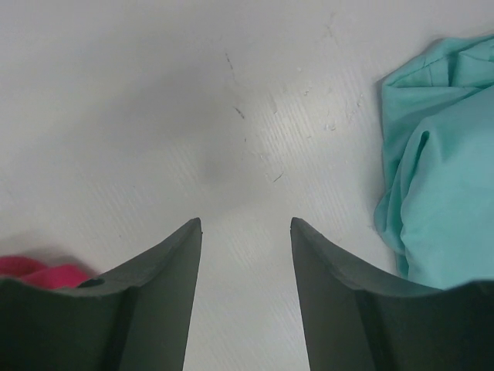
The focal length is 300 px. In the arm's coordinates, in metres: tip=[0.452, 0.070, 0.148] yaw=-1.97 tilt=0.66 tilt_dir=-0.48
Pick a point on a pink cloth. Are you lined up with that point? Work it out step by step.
Pink cloth: pixel (28, 270)
Where the gripper would land if lowered vertically: (239, 176)
Gap right in the picture ≈ -0.198 m
Gap up in the picture ≈ -0.083 m
Picture right, in the arm's axes = (cos(yaw), sin(yaw)) = (cos(-1.97), sin(-1.97)) = (-0.389, -0.921)
Picture up, in the arm's axes = (-sin(yaw), cos(yaw)) = (0.921, -0.389)
Move = gap right × picture right + gap up × picture up = -0.198 × (-0.389, -0.921) + (-0.083) × (0.921, -0.389) = (0.001, 0.215) m
New position = tip + move = (0.452, 0.070) + (0.001, 0.215) = (0.453, 0.285) m
Length of the move = √(0.001² + 0.215²) = 0.215 m
Lined up (within 0.02 m)? 0.215 ≥ 0.02, so no
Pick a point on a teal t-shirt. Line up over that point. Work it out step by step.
Teal t-shirt: pixel (434, 216)
Where the gripper would land if lowered vertically: (239, 176)
Gap right in the picture ≈ 0.160 m
Gap up in the picture ≈ -0.028 m
Picture right, in the arm's axes = (cos(yaw), sin(yaw)) = (cos(-1.97), sin(-1.97)) = (-0.389, -0.921)
Picture up, in the arm's axes = (-sin(yaw), cos(yaw)) = (0.921, -0.389)
Move = gap right × picture right + gap up × picture up = 0.160 × (-0.389, -0.921) + (-0.028) × (0.921, -0.389) = (-0.088, -0.136) m
New position = tip + move = (0.452, 0.070) + (-0.088, -0.136) = (0.364, -0.066) m
Length of the move = √((-0.088)² + (-0.136)²) = 0.162 m
Lined up before the move (within 0.02 m)? 0.162 ≥ 0.02, so no
